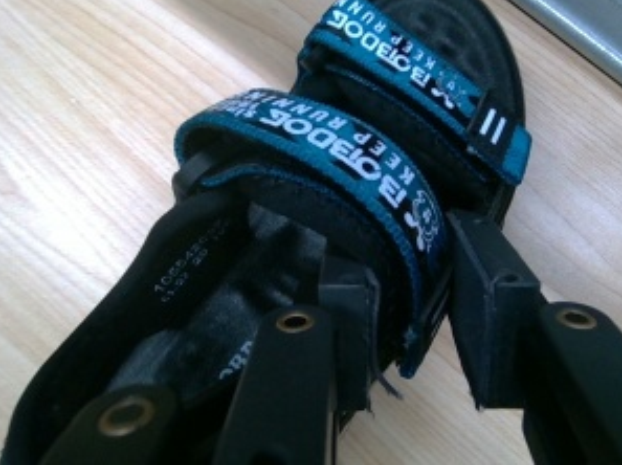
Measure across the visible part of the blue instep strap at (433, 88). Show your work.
True size ≈ 5.9 cm
Endpoints: (321, 21), (528, 146)
Size in the image = √((528 − 321)² + (146 − 21)²) = 242 px
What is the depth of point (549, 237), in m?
0.170
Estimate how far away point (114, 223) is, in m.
0.163
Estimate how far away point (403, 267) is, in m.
0.089
